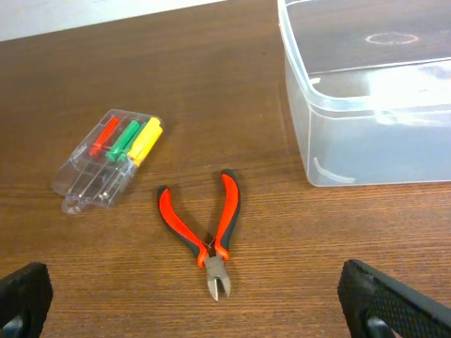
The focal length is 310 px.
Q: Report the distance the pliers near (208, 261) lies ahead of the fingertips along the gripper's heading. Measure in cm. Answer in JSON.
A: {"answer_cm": 9.8}
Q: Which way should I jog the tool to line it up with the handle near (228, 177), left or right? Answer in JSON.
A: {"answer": "right"}
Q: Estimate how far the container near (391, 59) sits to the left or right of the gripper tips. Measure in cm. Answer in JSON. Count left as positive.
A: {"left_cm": -20.8}
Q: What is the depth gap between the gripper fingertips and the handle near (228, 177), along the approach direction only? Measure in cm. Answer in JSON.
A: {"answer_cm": 16.3}
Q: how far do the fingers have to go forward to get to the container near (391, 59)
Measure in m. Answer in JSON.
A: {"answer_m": 0.272}
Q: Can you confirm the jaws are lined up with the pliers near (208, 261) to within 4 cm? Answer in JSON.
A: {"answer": false}
